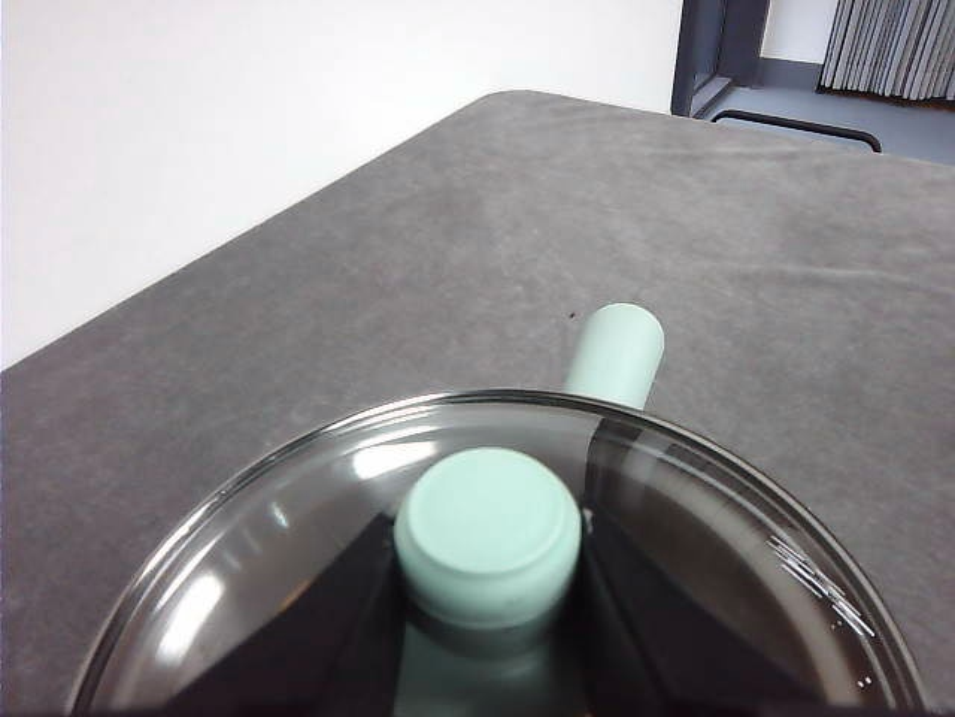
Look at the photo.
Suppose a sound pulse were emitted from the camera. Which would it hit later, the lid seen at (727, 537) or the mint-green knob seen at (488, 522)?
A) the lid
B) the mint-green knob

A)

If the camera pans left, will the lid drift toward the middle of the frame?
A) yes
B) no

B)

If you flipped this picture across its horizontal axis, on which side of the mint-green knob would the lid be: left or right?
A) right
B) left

A)

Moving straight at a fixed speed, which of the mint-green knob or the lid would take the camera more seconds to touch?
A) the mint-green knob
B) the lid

B)

